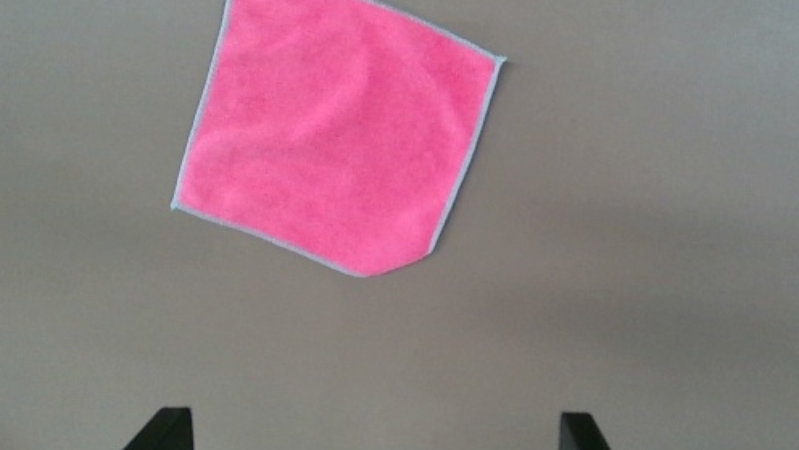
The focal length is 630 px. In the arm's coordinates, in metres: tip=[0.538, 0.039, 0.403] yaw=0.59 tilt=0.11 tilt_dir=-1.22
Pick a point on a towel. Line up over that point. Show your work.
Towel: at (342, 113)
Where the gripper would land: (418, 163)
Offset right in the image ≈ -0.066 m
Offset up in the image ≈ 0.045 m
Image right, in the arm's axes = (cos(yaw), sin(yaw)) = (cos(0.59), sin(0.59)) = (0.831, 0.556)
Image up, in the arm's axes = (-sin(yaw), cos(yaw)) = (-0.556, 0.831)
Move = offset right * image right + offset up * image up = -0.066 * (0.831, 0.556) + 0.045 * (-0.556, 0.831) = (-0.080, 0.001) m
Goal = tip + move = (0.538, 0.039) + (-0.080, 0.001) = (0.458, 0.040) m
Distance to move = sqrt((-0.080)^2 + 0.001^2) = 0.080 m
Lined up before moving (within 0.02 m)? 0.080 >= 0.02, so no
